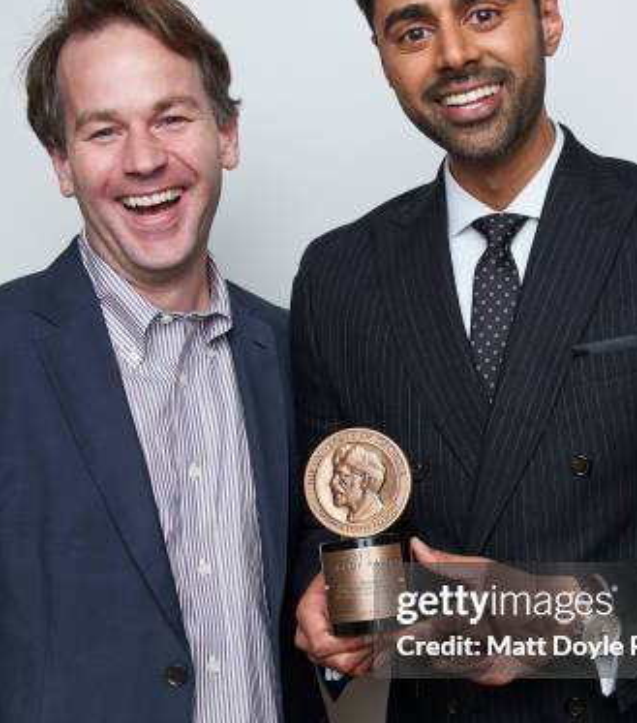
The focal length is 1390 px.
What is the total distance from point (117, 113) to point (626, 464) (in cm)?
117

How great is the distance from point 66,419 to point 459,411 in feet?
2.37

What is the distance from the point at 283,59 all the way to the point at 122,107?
1169 mm

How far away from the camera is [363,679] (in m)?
3.78

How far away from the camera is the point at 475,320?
2528 mm

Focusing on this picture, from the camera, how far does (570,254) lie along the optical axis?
2.46m

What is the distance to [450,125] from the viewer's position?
2.55 meters

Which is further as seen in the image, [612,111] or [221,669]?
[612,111]

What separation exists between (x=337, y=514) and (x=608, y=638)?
51 centimetres

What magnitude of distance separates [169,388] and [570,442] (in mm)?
792

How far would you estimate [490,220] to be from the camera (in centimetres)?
259

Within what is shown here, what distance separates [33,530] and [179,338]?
0.49 metres

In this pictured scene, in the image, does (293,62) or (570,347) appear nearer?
(570,347)

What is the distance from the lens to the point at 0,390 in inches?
99.9

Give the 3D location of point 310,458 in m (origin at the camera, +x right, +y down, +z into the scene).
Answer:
(-0.01, 0.17, 2.48)

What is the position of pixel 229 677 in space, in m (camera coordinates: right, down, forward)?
(-0.17, 0.59, 2.57)

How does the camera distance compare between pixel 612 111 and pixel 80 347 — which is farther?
pixel 612 111

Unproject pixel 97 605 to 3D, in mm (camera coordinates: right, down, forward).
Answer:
(-397, 439, 2492)

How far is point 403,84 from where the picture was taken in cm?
261

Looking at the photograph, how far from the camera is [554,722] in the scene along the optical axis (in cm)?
241

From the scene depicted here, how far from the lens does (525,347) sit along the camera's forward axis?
7.90 ft
